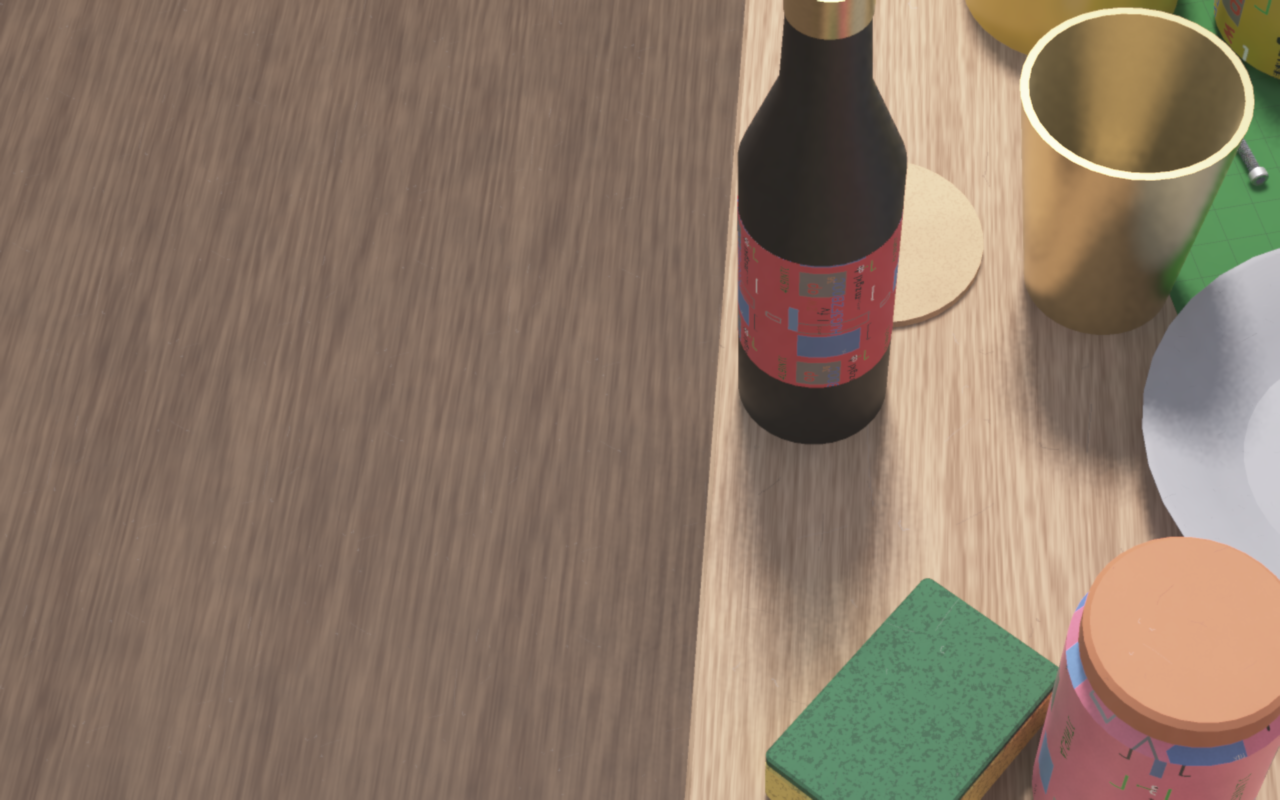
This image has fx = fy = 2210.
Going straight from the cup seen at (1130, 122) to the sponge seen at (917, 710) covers twenty-seven centimetres.
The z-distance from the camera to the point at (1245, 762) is sixty-eight centimetres.
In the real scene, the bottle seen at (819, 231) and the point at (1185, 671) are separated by twenty centimetres, point to point.
